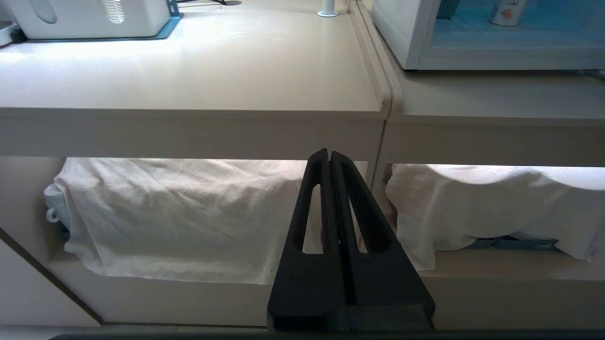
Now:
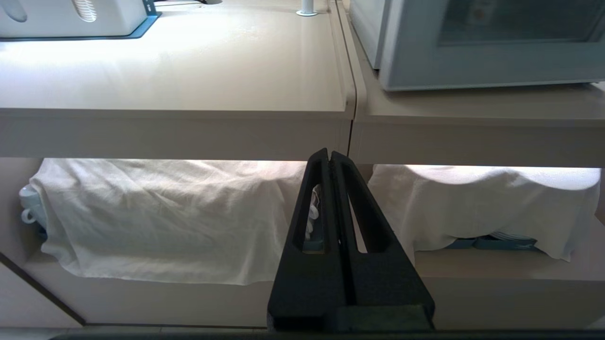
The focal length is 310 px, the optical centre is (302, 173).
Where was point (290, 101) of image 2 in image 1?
[325, 101]
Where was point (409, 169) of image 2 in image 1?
[431, 169]
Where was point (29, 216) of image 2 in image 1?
[53, 215]
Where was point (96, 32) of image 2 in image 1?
[122, 33]
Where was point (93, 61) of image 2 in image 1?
[124, 62]
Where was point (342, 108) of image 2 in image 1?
[377, 109]
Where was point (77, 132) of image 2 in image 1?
[113, 132]
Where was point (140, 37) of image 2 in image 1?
[164, 38]
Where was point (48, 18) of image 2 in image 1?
[78, 20]
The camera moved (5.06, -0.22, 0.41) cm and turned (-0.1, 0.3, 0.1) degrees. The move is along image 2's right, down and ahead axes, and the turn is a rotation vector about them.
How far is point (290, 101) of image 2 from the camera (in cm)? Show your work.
Match in image 1: (325, 101)
Lens distortion: small
Without the rotation = (325, 101) rotated by (0.1, -0.3, -0.1) degrees = (323, 100)
Shift in x = 323 - 290 = 33 px
Pixels from centre = 323 - 302 = 21 px
Depth = (focal length × move right - pixels from centre × move ahead) / shift = (310 × 5.06 - 21 × 0.41) / 33 = (1568.6 - 8.61) / 33 = 1559.99 / 33 = 47.3 cm
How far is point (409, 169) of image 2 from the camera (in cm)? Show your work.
Match in image 1: (431, 169)
Lens distortion: small
Without the rotation = (431, 169) rotated by (0.1, -0.3, -0.1) degrees = (429, 168)
Shift in x = 429 - 409 = 20 px
Pixels from centre = 429 - 302 = 127 px
Depth = (focal length × move right - pixels from centre × move ahead) / shift = (310 × 5.06 - 127 × 0.41) / 20 = (1568.6 - 52.07) / 20 = 1516.53 / 20 = 75.8 cm
